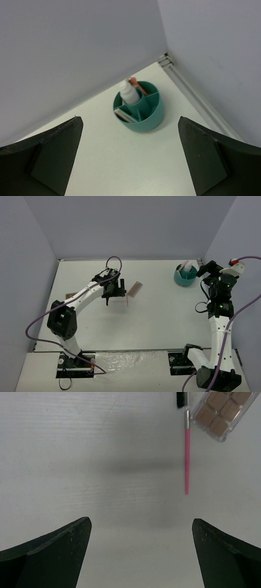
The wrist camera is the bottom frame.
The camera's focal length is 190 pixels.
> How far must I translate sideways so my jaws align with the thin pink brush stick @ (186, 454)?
0.052 m right
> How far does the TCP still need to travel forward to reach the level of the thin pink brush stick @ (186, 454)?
0.111 m
